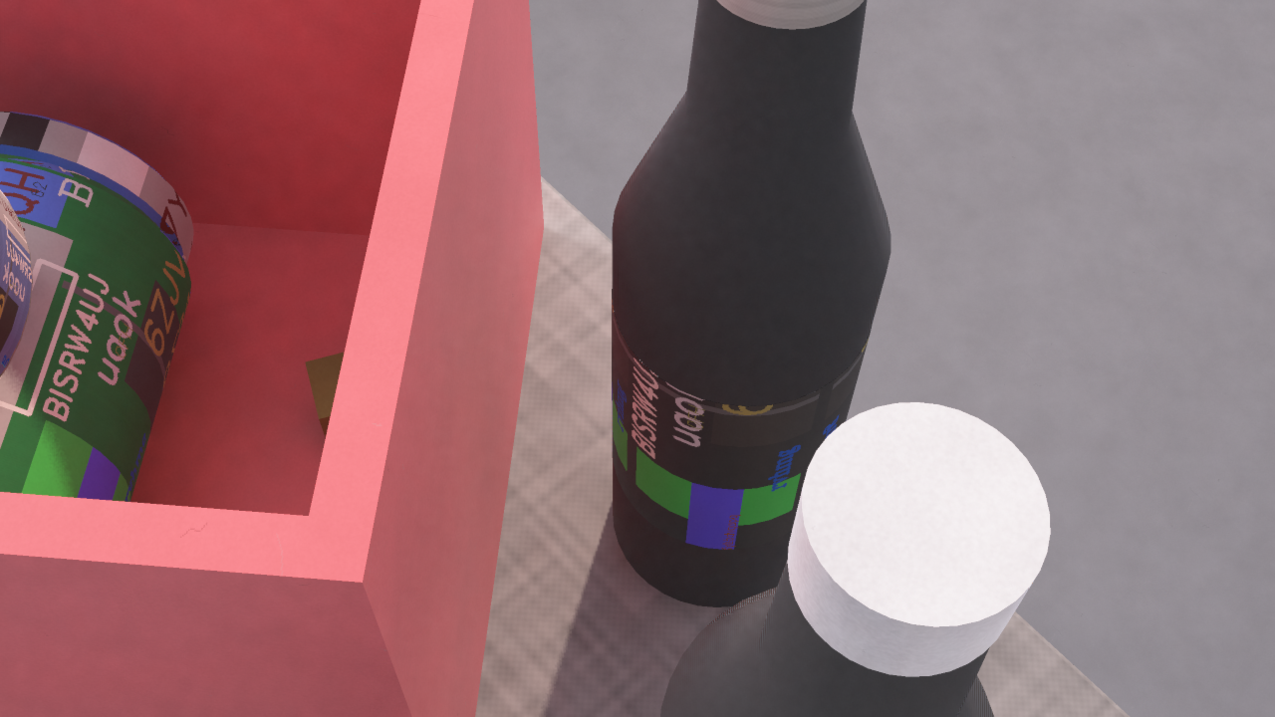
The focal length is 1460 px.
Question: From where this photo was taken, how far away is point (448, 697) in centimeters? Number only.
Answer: 34.5

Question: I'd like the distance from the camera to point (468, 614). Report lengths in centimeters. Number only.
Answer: 36.9

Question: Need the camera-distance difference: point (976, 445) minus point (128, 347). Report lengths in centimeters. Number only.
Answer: -20.5

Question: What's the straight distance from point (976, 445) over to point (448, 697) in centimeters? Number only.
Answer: 19.7

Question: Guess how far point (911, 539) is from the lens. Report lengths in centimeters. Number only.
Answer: 17.5

